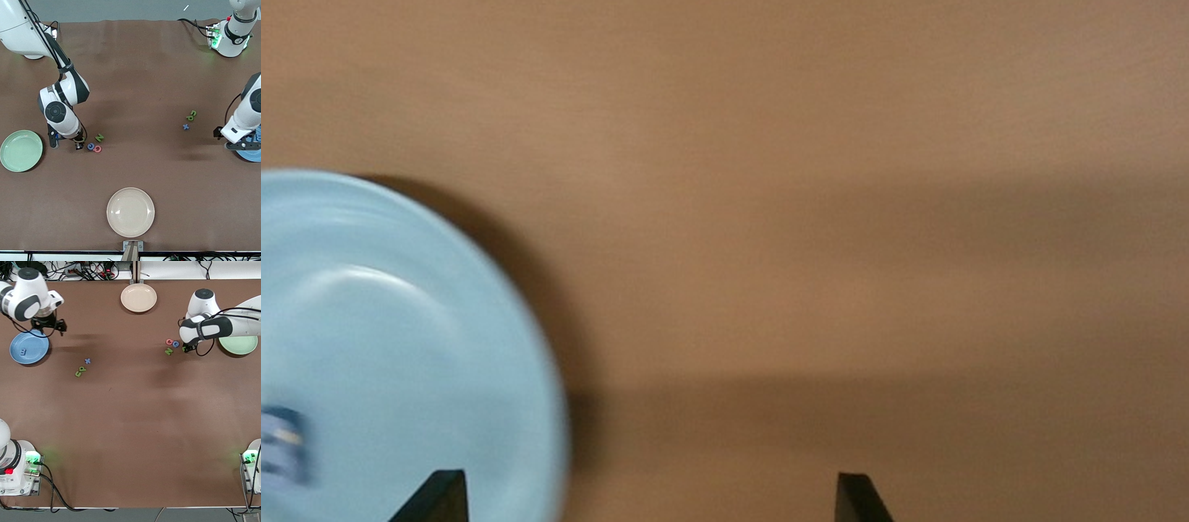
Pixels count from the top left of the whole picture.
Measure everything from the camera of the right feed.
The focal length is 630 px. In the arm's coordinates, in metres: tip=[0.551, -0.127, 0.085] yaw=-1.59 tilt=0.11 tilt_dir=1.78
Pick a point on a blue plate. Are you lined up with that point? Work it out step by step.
Blue plate: at (345, 392)
Going straight down, the gripper lands at: (690, 397)
Offset right in the image ≈ -0.148 m
Offset up in the image ≈ 0.001 m
Image right, in the arm's axes = (cos(yaw), sin(yaw)) = (cos(-1.59), sin(-1.59)) = (-0.019, -1.000)
Image up, in the arm's axes = (-sin(yaw), cos(yaw)) = (1.000, -0.019)
Move = offset right × image right + offset up × image up = -0.148 × (-0.019, -1.000) + 0.001 × (1.000, -0.019) = (0.004, 0.148) m
Target = tip + move = (0.551, -0.127) + (0.004, 0.148) = (0.555, 0.021) m
Distance to move = √(0.004² + 0.148²) = 0.148 m
Lined up (within 0.02 m)? 0.148 ≥ 0.02, so no
